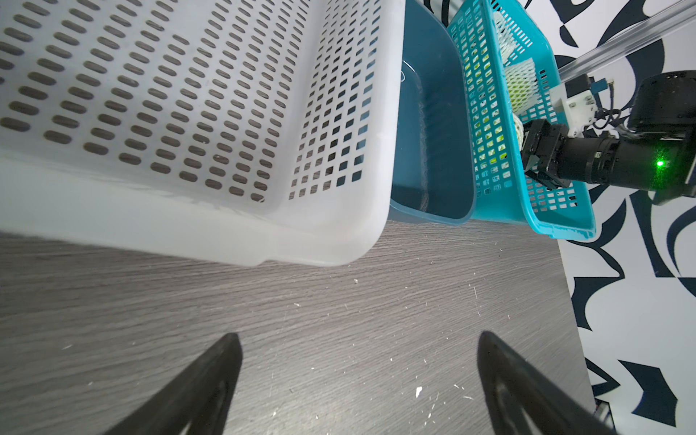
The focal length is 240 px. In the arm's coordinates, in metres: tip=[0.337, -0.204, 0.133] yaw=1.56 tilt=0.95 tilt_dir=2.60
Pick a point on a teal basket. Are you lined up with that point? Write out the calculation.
Teal basket: at (513, 200)
Going straight down, the gripper lands at: (266, 320)
Gap right in the image ≈ 0.222 m
Gap up in the image ≈ 0.106 m
Image right, in the arm's axes = (cos(yaw), sin(yaw)) = (cos(1.56), sin(1.56)) = (0.011, 1.000)
Image up, in the arm's axes = (-sin(yaw), cos(yaw)) = (-1.000, 0.011)
Move = gap right · image right + gap up · image up = 0.222 · (0.011, 1.000) + 0.106 · (-1.000, 0.011) = (-0.104, 0.223) m
New position = tip + move = (0.337, -0.204) + (-0.104, 0.223) = (0.233, 0.019) m
Distance to move = √((-0.104)² + 0.223²) = 0.246 m
Lined up (within 0.02 m)? 0.246 ≥ 0.02, so no
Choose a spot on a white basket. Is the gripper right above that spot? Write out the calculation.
White basket: at (199, 124)
Going straight down, the gripper lands at: (266, 320)
Gap right in the image ≈ -0.065 m
Gap up in the image ≈ 0.132 m
Image right, in the arm's axes = (cos(yaw), sin(yaw)) = (cos(1.56), sin(1.56)) = (0.011, 1.000)
Image up, in the arm's axes = (-sin(yaw), cos(yaw)) = (-1.000, 0.011)
Move = gap right · image right + gap up · image up = -0.065 · (0.011, 1.000) + 0.132 · (-1.000, 0.011) = (-0.133, -0.064) m
New position = tip + move = (0.337, -0.204) + (-0.133, -0.064) = (0.204, -0.268) m
Distance to move = √((-0.133)² + (-0.064)²) = 0.148 m
Lined up (within 0.02 m)? 0.148 ≥ 0.02, so no
